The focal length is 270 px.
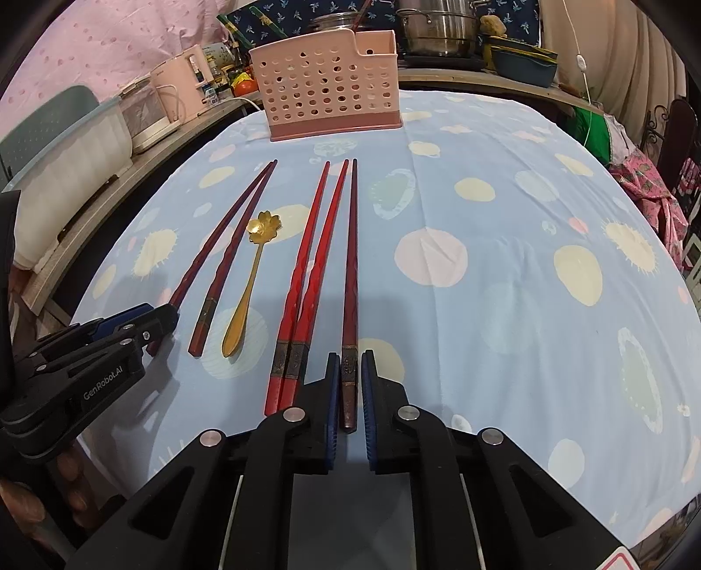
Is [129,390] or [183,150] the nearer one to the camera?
[129,390]

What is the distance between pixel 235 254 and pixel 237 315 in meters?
0.06

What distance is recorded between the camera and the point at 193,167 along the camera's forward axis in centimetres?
34.8

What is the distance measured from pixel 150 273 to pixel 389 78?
0.35 metres

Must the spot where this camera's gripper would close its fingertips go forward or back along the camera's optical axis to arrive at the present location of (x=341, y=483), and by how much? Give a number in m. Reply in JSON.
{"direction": "back", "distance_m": 0.036}

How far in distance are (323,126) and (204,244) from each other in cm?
22.6

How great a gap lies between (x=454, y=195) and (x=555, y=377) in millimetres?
153

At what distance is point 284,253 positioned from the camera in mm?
183

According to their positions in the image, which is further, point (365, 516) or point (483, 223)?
point (483, 223)

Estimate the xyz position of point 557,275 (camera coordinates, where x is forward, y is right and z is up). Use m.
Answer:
(0.137, 0.131, 0.012)

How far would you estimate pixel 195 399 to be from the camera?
0.412 feet

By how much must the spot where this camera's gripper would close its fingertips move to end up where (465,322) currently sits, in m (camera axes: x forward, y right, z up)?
(0.002, 0.057, 0.022)

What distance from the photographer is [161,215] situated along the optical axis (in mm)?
269

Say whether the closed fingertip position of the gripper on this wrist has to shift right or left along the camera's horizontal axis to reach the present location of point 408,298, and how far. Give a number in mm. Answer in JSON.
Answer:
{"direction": "right", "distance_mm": 30}

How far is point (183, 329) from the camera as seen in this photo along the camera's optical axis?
15.7 centimetres

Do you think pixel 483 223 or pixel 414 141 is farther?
pixel 414 141

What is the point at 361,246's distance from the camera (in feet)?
0.57

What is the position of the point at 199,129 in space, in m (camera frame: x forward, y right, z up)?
(0.454, -0.345, 0.373)

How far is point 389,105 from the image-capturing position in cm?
29.1

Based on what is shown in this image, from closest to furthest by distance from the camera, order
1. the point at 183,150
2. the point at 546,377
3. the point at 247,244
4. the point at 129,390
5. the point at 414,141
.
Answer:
the point at 546,377 < the point at 129,390 < the point at 247,244 < the point at 414,141 < the point at 183,150

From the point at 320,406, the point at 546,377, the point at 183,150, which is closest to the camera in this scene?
the point at 320,406

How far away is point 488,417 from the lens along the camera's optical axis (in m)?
0.10

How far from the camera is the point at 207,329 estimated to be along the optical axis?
0.500ft

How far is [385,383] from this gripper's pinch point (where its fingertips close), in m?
0.04

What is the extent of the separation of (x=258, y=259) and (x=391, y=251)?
0.09 metres

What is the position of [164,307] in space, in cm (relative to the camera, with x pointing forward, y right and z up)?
(15.0, -12.6, -0.8)

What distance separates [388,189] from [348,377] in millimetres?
158
